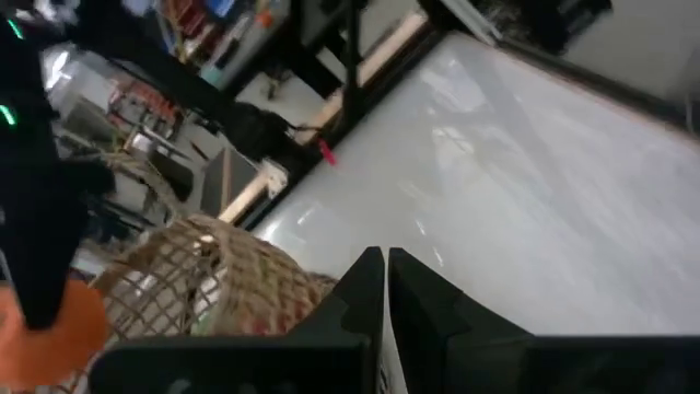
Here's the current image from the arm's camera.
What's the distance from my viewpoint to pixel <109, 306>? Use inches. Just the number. 16.6
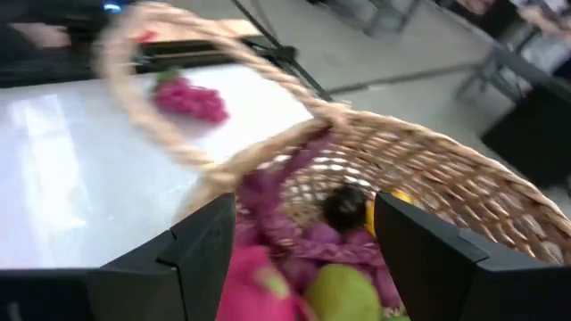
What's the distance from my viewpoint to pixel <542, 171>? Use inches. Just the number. 82.3
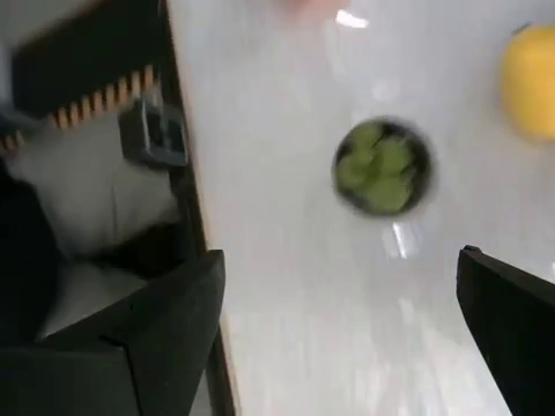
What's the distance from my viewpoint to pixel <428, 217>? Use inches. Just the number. 9.7
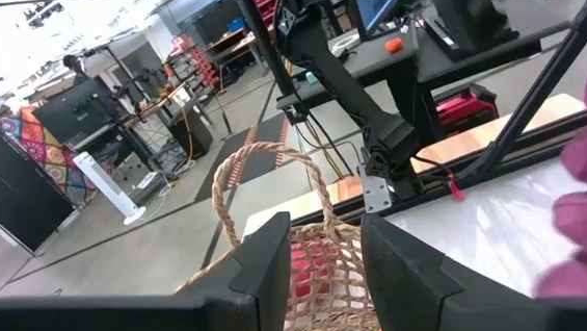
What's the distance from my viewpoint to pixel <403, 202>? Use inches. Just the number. 24.3
